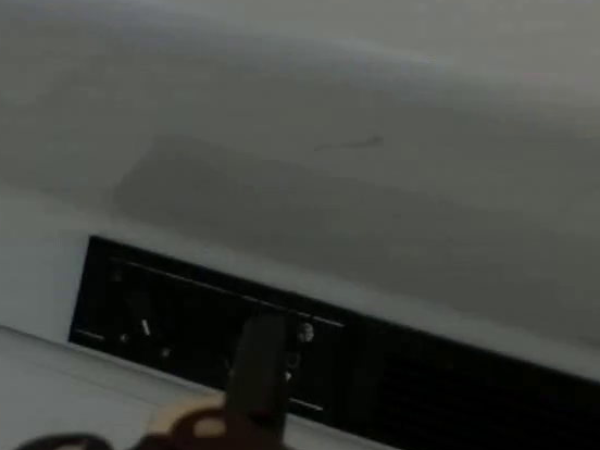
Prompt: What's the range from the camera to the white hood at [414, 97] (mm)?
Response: ~201 millimetres

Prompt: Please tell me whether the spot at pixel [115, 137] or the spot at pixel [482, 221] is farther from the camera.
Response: The spot at pixel [115, 137]

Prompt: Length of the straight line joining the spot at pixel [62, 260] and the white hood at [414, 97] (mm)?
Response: ~225 millimetres

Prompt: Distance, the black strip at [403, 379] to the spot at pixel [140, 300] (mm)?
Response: ~120 millimetres

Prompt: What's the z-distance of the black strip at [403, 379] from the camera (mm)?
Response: ~325 millimetres

